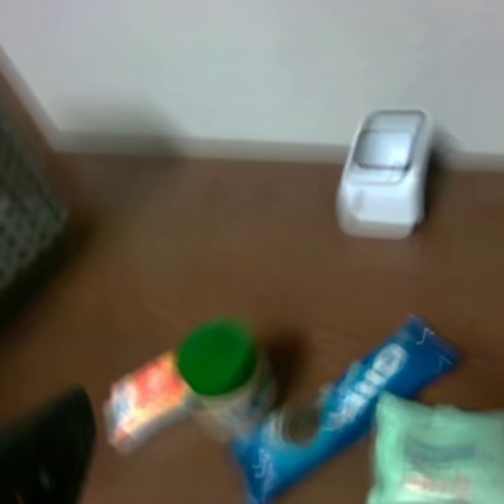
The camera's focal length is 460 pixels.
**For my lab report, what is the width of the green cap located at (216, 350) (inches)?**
2.4 in

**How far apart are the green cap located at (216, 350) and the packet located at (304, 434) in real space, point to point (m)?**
0.094 m

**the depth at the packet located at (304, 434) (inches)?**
13.8 in

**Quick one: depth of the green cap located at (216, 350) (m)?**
0.356 m

